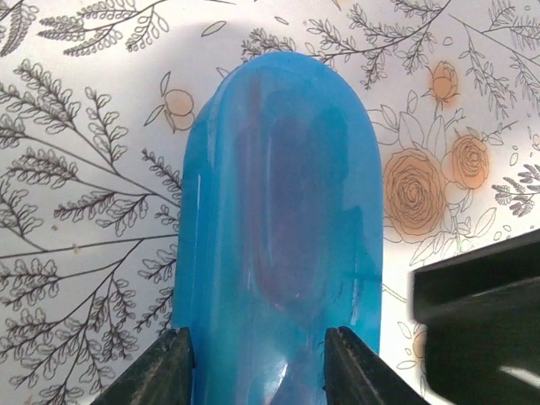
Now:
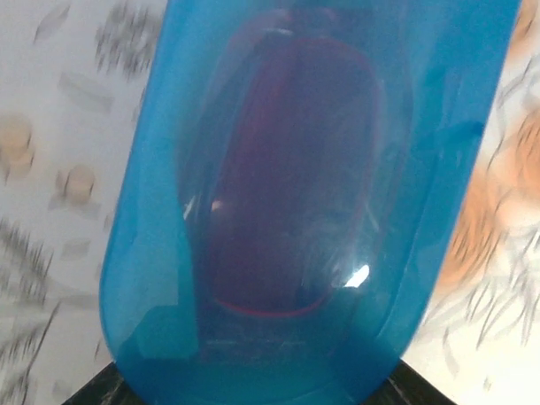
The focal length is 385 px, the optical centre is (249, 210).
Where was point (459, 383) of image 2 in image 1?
hidden
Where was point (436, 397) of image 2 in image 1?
on the gripper
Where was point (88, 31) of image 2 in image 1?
[236, 43]
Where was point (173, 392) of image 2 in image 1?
moved
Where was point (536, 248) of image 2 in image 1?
[459, 215]
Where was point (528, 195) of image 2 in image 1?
[456, 184]
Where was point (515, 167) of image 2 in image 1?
[451, 168]
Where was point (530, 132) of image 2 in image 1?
[456, 150]
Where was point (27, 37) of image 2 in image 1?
[195, 37]
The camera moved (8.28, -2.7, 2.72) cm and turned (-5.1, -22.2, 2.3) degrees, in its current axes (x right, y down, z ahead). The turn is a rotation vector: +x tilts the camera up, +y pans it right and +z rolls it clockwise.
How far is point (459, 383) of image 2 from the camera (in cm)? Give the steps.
Same point in image 1: hidden, so can't triangulate
Depth by eye ~ 10.1 cm
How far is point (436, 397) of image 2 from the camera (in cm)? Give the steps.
Same point in image 1: it moves with the camera, so can't triangulate
Depth by eye ~ 5.9 cm
